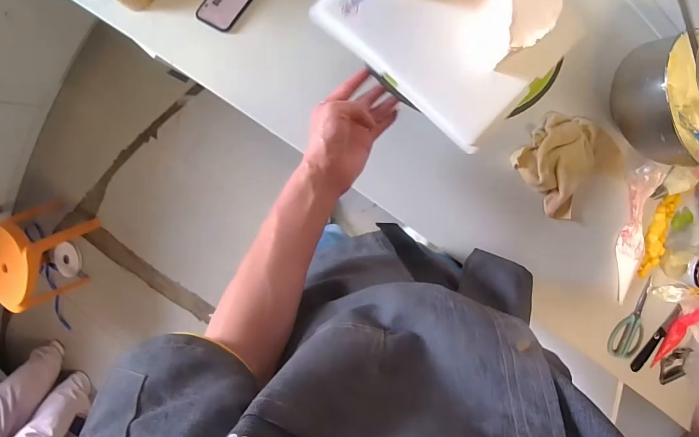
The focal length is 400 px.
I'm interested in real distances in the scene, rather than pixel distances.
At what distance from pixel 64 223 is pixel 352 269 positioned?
155.2cm

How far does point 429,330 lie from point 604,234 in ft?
1.73

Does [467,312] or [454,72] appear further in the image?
[454,72]

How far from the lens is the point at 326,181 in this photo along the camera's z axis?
425 millimetres

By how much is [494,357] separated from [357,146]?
0.28 meters

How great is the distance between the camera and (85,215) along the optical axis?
4.588 feet

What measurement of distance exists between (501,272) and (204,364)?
1.208ft

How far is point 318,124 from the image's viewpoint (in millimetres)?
430

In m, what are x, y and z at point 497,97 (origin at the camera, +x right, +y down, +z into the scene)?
(0.178, -0.156, 0.463)

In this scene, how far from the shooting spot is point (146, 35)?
582mm

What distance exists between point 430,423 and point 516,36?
38.6cm

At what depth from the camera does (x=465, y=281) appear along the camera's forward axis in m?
0.47

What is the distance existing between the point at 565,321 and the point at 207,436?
28.06 inches

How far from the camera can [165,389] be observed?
24.0cm

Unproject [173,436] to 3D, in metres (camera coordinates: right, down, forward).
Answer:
(-0.106, 0.117, 0.189)

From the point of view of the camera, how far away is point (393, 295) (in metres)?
0.35

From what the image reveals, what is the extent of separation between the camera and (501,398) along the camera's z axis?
0.794 feet

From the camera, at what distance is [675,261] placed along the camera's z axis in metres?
0.64

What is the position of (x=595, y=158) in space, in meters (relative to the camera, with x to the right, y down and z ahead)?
(0.420, -0.115, 0.602)
